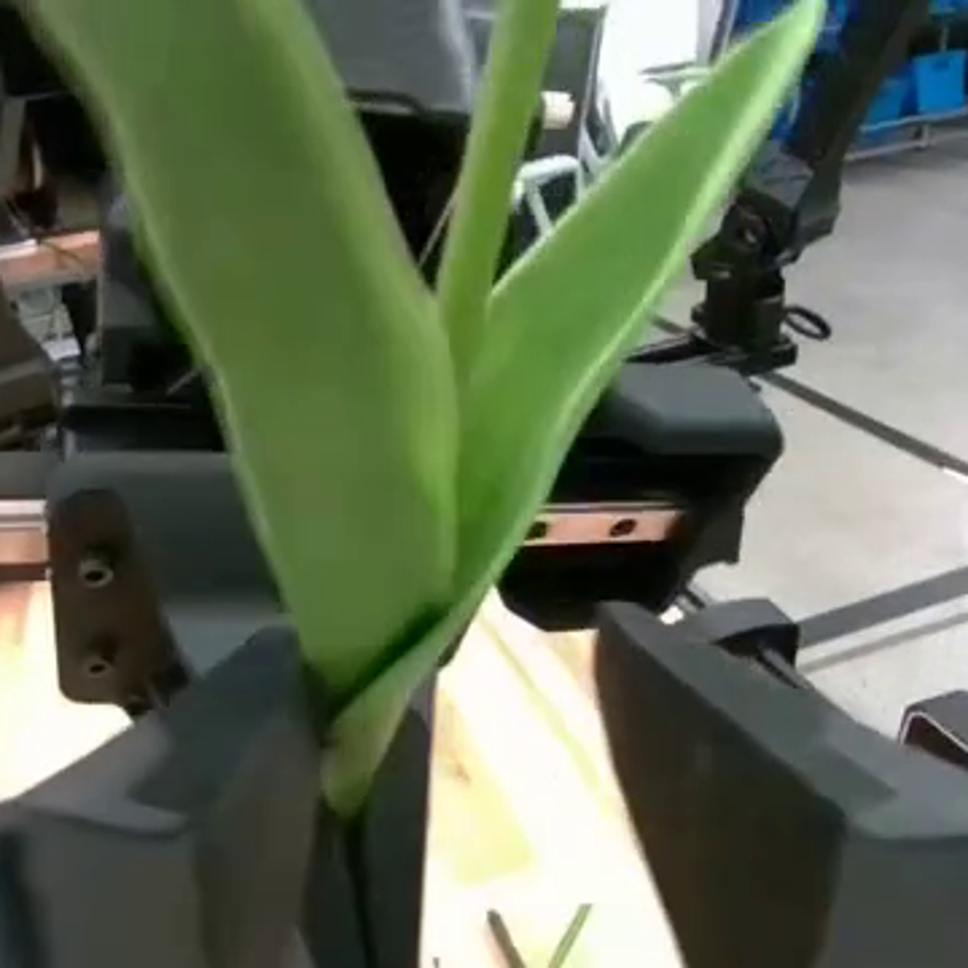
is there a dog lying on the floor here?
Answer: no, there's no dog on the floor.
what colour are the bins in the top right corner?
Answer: bright blue
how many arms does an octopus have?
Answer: eight arms
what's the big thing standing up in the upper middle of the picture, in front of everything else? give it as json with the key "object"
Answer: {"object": "plant with long leaves"}
How far do I shift left or right to line up with the stem located at (372,670) in inches? Use a full sentence.
Answer: In the left-right direction, the stem located at (372,670) is displaced from the claw by 0.5 inches left.
